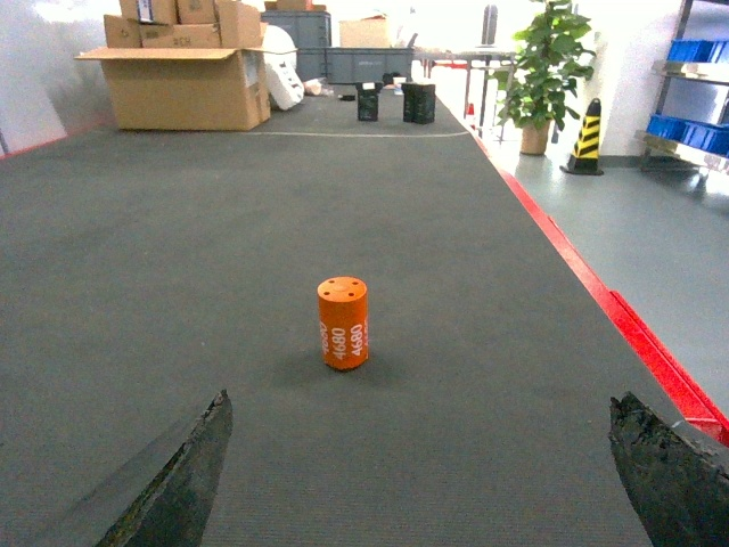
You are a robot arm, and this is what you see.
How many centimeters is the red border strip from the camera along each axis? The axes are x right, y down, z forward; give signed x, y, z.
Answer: 28.3, 10.8, 38.9
